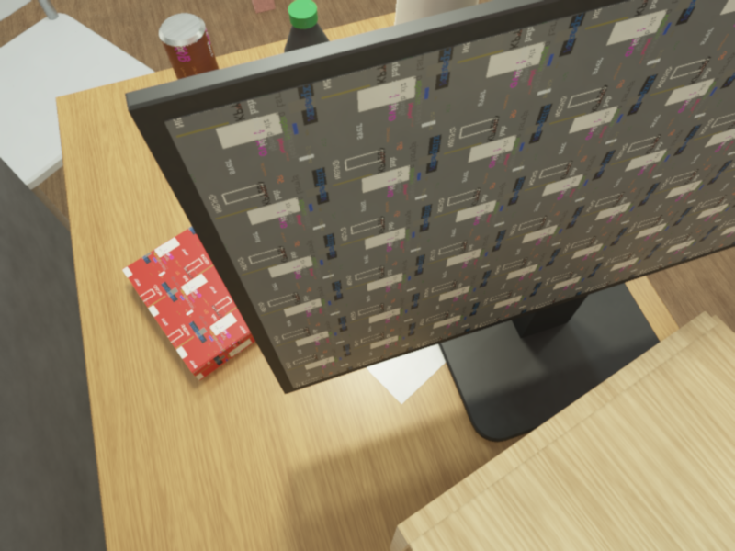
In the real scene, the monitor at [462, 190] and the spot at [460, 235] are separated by 0.047m, point to point.
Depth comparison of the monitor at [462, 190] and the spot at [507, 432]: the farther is the spot at [507, 432].
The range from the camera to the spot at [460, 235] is 0.334m.
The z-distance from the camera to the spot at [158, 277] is 0.628m.
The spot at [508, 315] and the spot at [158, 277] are 0.376m apart.
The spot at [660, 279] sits 1.652m from the camera.
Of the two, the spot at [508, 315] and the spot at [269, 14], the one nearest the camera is the spot at [508, 315].
